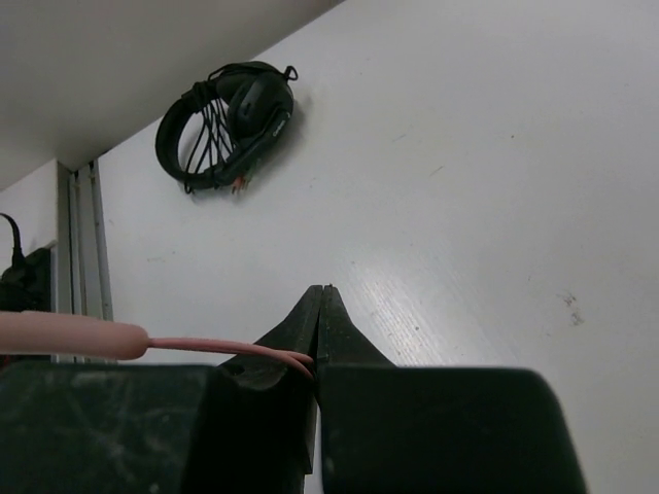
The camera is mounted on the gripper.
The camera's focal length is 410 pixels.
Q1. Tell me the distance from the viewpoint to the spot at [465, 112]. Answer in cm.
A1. 42.3

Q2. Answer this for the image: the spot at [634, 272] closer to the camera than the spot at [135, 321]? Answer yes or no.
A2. yes

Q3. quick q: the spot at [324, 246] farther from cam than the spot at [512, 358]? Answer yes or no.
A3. yes

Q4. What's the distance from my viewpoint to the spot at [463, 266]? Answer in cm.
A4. 34.0

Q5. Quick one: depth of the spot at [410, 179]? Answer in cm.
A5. 40.4

